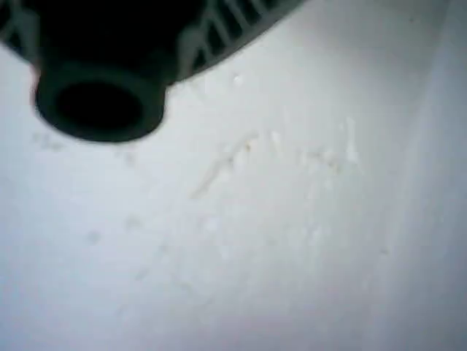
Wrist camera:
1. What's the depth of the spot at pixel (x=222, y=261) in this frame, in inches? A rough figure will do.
That's 10 in.
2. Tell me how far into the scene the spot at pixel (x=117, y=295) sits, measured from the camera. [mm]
252 mm from the camera.
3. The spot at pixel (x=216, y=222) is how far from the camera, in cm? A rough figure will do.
Approximately 25 cm.
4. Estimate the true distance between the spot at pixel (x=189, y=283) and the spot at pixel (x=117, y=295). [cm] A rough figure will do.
My estimate is 5 cm.
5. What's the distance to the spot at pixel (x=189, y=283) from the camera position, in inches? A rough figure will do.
It's roughly 10 in from the lens.
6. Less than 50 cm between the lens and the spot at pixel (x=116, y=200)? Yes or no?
yes
